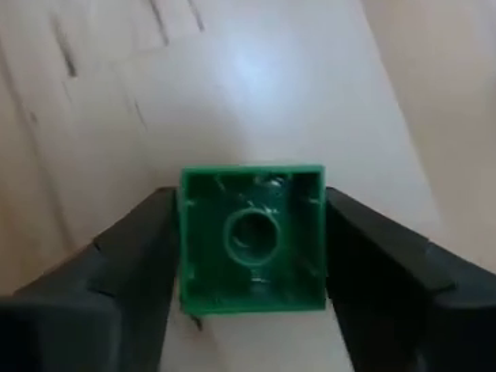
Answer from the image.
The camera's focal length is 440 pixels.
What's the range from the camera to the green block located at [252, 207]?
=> 9.4 centimetres
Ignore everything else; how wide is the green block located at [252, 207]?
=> 3.0 centimetres
